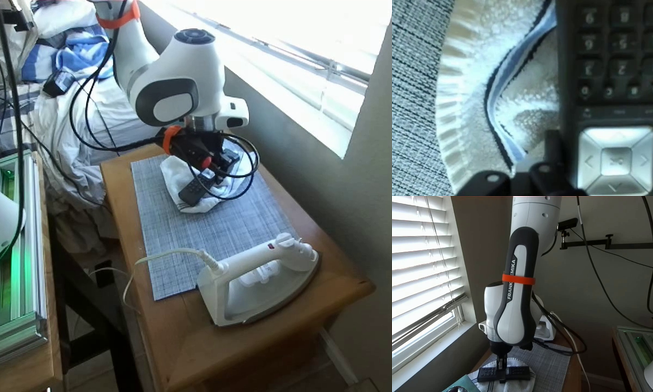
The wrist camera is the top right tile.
spatial distance the point at (582, 41) to the remote near (619, 73): 1.9 centimeters
deeper object, the remote near (619, 73) vs the point at (423, 70): the point at (423, 70)
the point at (559, 146) camera range: 14.6 centimeters
the point at (455, 94) z-depth: 15.2 centimeters
lens-to-point at (570, 134) distance: 14.0 centimeters
